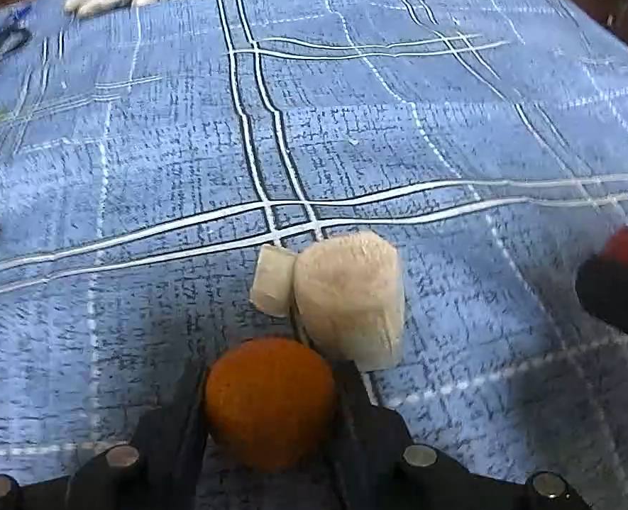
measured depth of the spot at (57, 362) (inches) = 4.7
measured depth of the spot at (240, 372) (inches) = 3.9
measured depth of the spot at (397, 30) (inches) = 10.8
